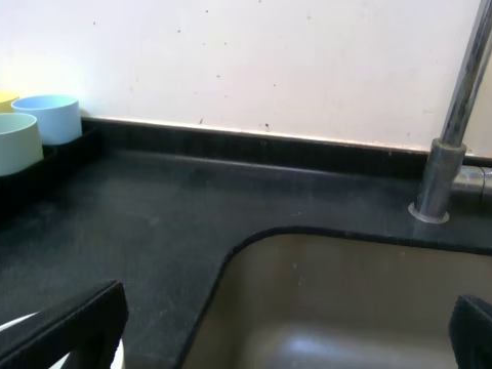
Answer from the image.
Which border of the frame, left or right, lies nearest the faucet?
right
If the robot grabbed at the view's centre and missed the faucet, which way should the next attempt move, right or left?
right
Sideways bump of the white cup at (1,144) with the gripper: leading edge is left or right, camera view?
left
